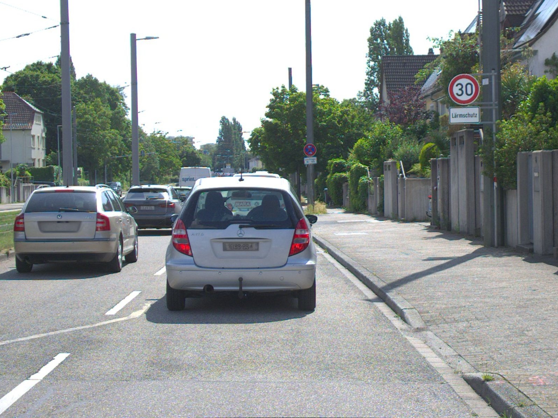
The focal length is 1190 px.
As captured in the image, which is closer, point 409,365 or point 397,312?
point 409,365

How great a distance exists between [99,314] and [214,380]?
15.7ft

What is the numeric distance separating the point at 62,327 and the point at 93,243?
6501 millimetres

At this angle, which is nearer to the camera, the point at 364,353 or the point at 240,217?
the point at 364,353

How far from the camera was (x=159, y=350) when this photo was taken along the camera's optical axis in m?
10.7

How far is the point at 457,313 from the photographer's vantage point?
1315cm

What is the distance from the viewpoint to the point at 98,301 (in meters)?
15.0

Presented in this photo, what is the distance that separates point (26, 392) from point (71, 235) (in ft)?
34.0

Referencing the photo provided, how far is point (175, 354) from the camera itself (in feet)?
34.7

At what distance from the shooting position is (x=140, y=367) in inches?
387

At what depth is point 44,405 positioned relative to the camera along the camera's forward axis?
804 centimetres

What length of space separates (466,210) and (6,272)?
1377 cm

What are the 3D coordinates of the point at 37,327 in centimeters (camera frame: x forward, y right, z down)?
(1234, -249, 122)

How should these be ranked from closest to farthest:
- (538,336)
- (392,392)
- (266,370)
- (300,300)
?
(392,392), (266,370), (538,336), (300,300)

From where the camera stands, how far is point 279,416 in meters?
7.75

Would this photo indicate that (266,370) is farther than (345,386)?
Yes

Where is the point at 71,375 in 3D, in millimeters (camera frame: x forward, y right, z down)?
(9404, -1629, 1304)

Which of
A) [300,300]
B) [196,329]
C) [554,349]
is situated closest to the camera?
[554,349]

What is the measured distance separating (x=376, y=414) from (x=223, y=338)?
3890 millimetres

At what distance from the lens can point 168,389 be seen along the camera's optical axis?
8625mm

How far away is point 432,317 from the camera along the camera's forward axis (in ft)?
42.8

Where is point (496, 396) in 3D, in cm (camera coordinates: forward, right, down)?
(837, 152, 130)

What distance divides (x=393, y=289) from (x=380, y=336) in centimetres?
390
